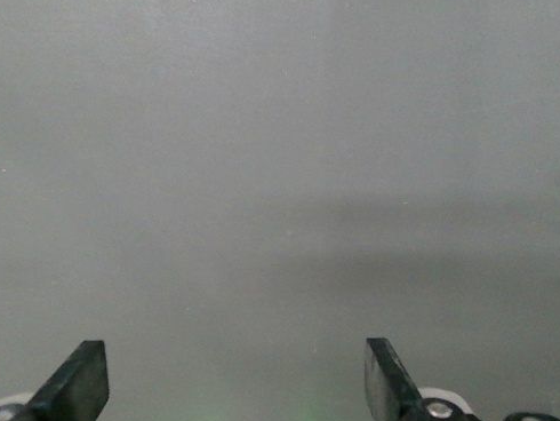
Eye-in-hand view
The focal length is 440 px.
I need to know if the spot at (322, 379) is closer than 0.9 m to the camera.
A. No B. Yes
B
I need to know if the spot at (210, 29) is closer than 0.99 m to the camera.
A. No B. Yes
B
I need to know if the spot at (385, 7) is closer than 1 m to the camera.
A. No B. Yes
B
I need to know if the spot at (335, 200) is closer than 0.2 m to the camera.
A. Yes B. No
B
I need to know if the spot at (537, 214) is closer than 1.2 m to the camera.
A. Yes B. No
A
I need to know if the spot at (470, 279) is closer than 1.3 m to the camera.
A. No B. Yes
B
